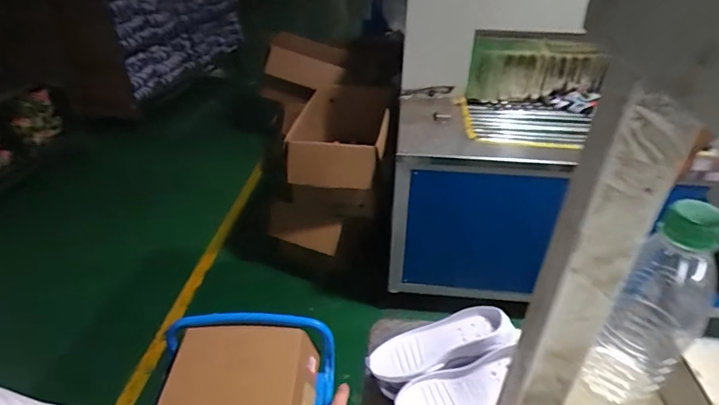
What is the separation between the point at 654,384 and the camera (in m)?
0.332

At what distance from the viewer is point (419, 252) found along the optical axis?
67.30 inches

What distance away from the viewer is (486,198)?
157.2 cm

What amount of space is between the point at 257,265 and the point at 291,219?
30.3 cm

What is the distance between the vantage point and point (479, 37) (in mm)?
1619

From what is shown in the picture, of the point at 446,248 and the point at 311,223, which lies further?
the point at 311,223

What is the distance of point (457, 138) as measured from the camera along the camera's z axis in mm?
1541

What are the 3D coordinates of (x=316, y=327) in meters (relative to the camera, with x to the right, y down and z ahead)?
(-0.097, 0.283, 1.019)

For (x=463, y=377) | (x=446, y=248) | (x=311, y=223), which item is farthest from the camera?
(x=311, y=223)

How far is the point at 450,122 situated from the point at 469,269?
562mm

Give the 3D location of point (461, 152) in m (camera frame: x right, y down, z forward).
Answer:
(0.347, -0.171, 1.527)

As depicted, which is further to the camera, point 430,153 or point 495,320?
point 430,153

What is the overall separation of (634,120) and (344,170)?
149.8cm

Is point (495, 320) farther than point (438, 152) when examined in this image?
No

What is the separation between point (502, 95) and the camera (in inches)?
69.20

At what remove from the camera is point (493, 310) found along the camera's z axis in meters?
0.717

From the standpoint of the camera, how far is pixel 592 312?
0.321 m

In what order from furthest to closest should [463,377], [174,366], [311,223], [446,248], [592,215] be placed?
[311,223] → [446,248] → [174,366] → [463,377] → [592,215]

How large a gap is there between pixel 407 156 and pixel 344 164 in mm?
309

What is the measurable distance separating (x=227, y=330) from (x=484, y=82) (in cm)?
129.1

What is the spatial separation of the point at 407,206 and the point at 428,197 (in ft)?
0.271

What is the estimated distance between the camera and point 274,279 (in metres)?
2.070

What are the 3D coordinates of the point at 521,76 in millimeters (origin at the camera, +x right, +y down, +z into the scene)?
(608, -470, 1686)
